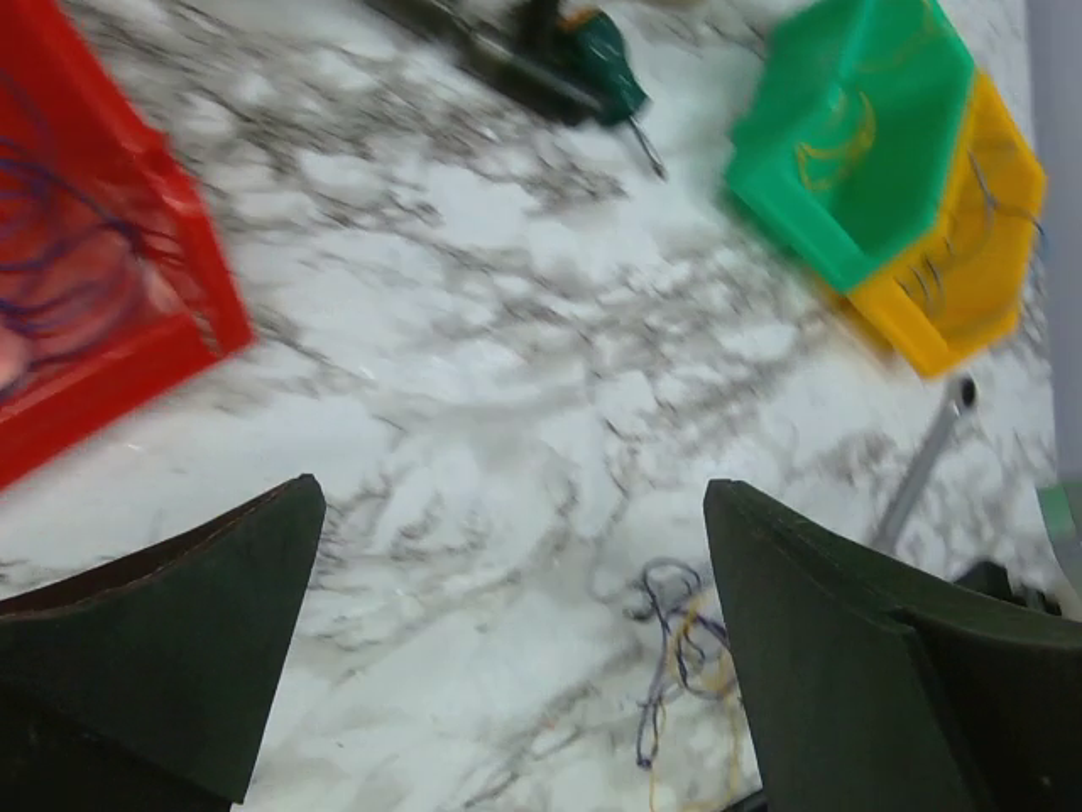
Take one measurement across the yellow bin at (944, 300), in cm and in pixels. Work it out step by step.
Physical size ≈ 18.1 cm
Edges: (905, 355), (1027, 148)
Size in pixels = √((1027 - 905)² + (355 - 148)²) = 240 px
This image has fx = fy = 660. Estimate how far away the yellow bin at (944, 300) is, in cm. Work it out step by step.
Depth = focal length · physical size / size in pixels = 660 · 18.1 / 240 = 49.8 cm
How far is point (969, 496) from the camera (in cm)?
58.2
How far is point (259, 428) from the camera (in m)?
0.275
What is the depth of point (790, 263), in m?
0.460
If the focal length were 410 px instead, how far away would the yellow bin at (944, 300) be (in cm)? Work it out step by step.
Depth = focal length · physical size / size in pixels = 410 · 18.1 / 240 = 30.9 cm
